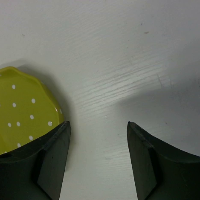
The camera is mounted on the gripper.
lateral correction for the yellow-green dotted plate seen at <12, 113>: left
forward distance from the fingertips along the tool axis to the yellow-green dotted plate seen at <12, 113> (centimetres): 8
